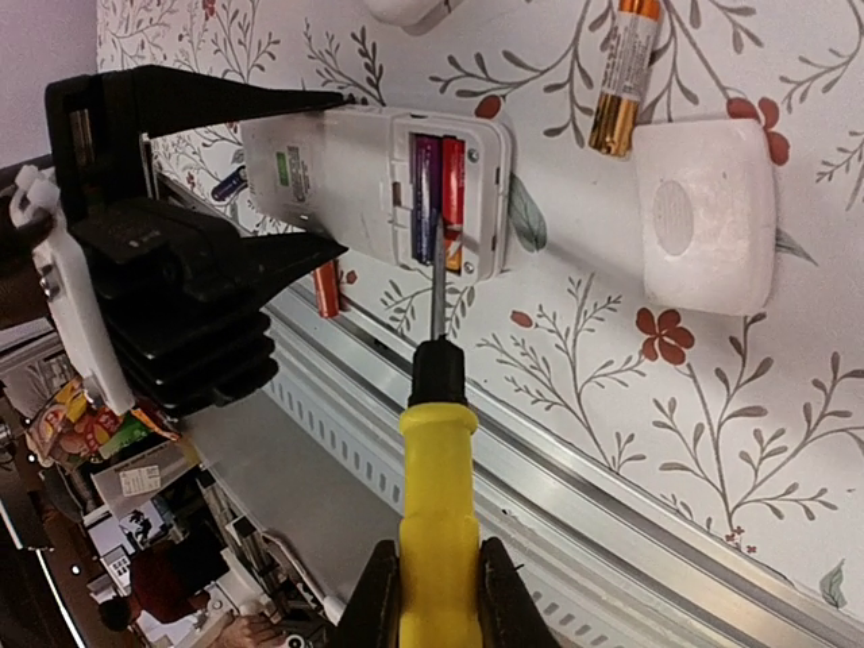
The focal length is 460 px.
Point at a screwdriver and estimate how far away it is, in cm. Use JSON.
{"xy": [439, 532], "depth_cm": 8.3}
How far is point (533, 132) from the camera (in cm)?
12.5
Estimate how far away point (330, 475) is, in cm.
31.2
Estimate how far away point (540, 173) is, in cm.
12.9
